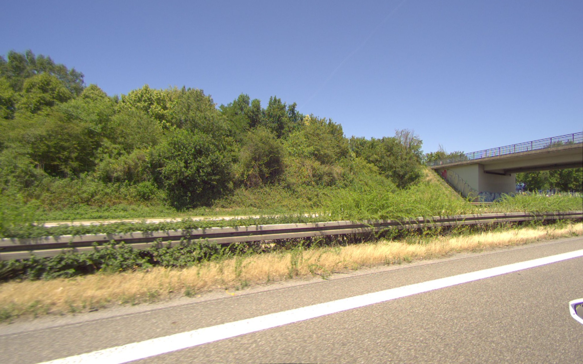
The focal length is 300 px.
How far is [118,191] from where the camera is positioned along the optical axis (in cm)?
2416

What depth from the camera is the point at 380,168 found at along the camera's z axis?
5596 centimetres

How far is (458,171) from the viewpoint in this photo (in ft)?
168

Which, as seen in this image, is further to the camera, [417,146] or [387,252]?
[417,146]

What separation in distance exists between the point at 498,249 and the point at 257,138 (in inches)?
1032

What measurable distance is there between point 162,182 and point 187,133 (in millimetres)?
4687

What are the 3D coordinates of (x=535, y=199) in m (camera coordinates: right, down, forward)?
(9.54, 0.58, 11.80)

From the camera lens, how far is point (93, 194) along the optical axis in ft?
74.3

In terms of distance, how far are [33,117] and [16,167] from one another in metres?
8.11

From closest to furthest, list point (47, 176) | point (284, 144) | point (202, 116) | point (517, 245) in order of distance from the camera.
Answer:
point (517, 245) < point (47, 176) < point (202, 116) < point (284, 144)

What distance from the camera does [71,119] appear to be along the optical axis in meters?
24.0

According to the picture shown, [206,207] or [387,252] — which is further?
[206,207]

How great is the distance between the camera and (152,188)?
2505 centimetres

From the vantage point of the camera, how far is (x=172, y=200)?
2527 cm

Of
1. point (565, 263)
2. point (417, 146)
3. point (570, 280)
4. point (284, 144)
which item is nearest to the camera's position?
point (570, 280)

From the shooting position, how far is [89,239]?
466 centimetres

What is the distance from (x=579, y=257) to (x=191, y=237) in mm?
8458

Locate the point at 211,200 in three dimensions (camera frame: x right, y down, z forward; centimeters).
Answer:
(-748, 147, 2728)

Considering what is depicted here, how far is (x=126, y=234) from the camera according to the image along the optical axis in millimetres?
4855

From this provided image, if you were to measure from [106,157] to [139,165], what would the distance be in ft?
8.05

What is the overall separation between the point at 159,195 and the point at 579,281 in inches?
1014

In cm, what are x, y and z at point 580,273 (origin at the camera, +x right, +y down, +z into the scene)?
(516, 155, 538)
